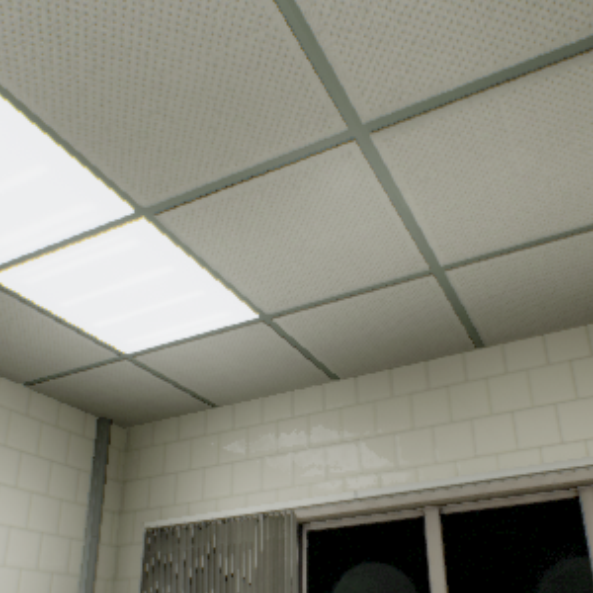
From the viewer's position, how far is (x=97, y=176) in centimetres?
269

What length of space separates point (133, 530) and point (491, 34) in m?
4.02

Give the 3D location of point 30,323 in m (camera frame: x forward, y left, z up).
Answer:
(3.65, 1.47, -0.18)

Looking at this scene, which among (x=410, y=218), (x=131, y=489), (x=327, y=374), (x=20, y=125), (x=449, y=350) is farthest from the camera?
(x=131, y=489)

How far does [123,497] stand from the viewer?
4.80 m

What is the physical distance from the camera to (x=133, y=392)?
448 centimetres

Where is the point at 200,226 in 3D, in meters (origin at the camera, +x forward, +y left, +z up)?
(2.93, 0.41, 0.28)

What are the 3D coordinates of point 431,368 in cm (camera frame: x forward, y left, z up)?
(407, -89, -49)

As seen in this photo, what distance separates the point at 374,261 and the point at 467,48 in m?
1.17

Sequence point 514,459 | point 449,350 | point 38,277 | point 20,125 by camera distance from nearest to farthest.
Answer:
1. point 20,125
2. point 38,277
3. point 514,459
4. point 449,350

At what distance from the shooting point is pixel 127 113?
2410 mm

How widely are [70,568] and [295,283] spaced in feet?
8.63

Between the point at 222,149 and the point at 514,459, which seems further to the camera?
the point at 514,459

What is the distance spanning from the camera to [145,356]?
158 inches

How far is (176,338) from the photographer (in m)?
3.81

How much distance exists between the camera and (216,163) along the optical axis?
2.61 meters

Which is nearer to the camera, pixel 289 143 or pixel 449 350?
pixel 289 143

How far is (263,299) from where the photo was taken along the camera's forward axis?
11.3 ft

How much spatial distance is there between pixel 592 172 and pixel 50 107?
2.06m

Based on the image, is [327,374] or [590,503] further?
[327,374]

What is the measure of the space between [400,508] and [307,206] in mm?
2068

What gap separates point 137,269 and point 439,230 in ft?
4.79

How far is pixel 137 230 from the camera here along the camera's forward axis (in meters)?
2.95
